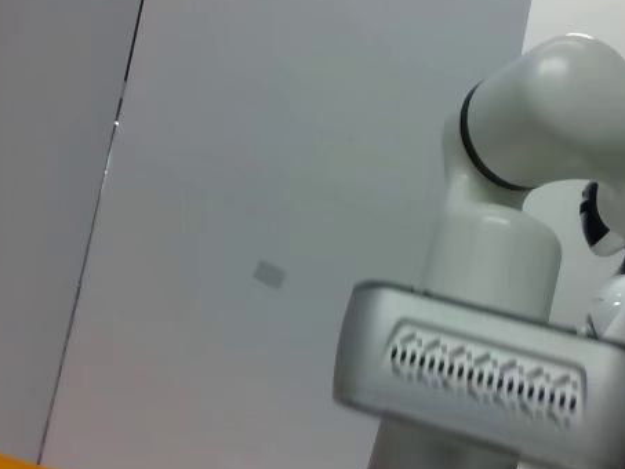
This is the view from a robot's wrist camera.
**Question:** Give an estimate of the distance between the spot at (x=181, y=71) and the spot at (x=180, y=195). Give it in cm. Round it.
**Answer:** 13

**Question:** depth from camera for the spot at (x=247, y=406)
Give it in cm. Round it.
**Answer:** 83

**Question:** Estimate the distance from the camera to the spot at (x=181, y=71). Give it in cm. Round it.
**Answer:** 86

